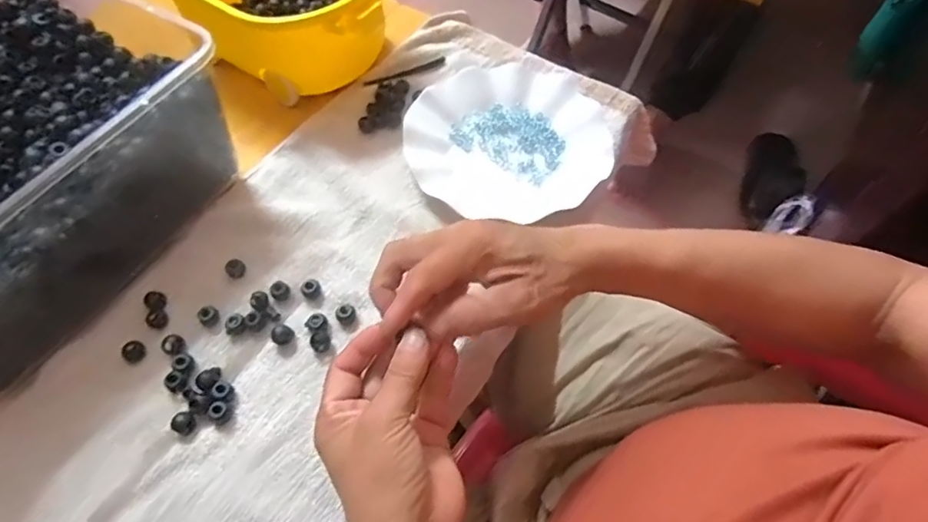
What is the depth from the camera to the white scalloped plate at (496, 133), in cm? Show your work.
Opposite edges: (402, 141), (617, 141)
Physical span across the line of sight ≈ 19.9 cm
Apparent span = 617 − 402 = 215 px
Focal length ≈ 550 px
Depth = focal length × physical span ÷ apparent span = 550 × 19.9 ÷ 215 = 50.9 cm
